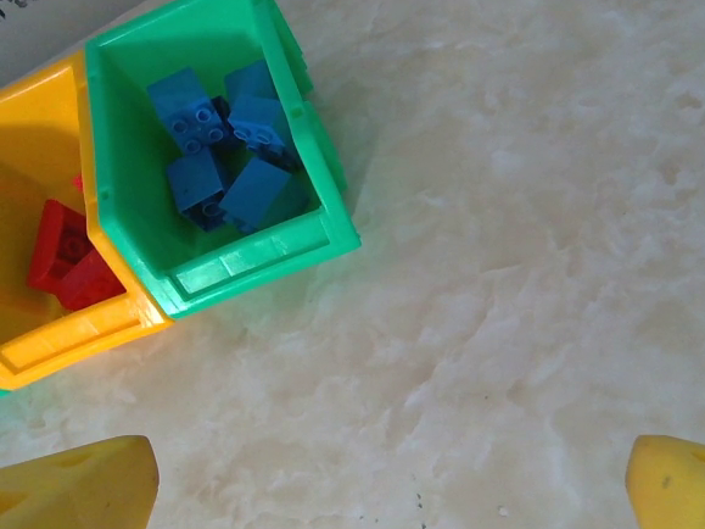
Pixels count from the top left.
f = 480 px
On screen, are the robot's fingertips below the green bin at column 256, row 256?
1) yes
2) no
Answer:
1)
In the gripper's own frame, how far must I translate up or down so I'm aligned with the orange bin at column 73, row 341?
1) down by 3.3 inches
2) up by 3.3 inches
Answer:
1)
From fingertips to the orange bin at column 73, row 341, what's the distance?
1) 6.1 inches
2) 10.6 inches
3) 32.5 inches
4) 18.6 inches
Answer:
2)
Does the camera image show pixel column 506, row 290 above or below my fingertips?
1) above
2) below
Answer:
1)
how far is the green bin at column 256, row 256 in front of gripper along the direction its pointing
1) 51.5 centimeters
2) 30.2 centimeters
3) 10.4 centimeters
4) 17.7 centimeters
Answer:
4)
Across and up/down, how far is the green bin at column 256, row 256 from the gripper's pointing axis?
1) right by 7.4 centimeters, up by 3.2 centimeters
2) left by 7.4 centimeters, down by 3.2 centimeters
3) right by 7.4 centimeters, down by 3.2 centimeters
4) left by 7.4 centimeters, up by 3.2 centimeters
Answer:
2)
